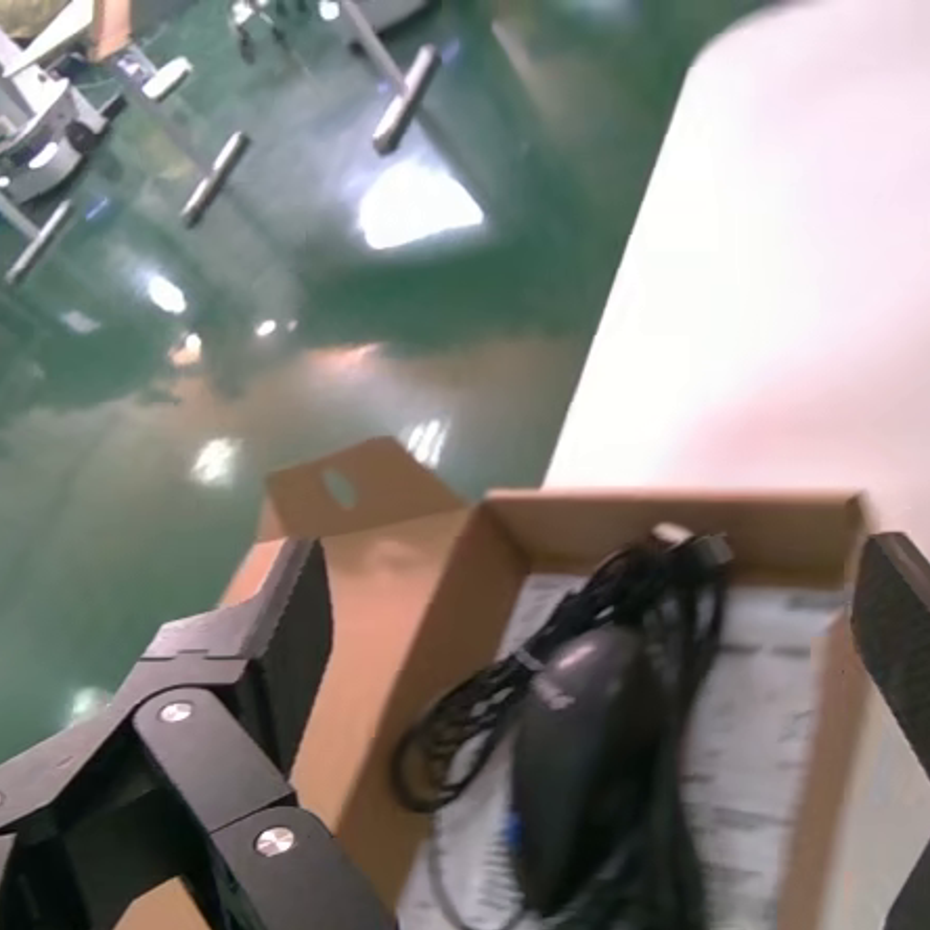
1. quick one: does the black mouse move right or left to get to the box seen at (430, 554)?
left
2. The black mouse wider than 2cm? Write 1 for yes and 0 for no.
1
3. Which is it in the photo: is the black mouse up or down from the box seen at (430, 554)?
down
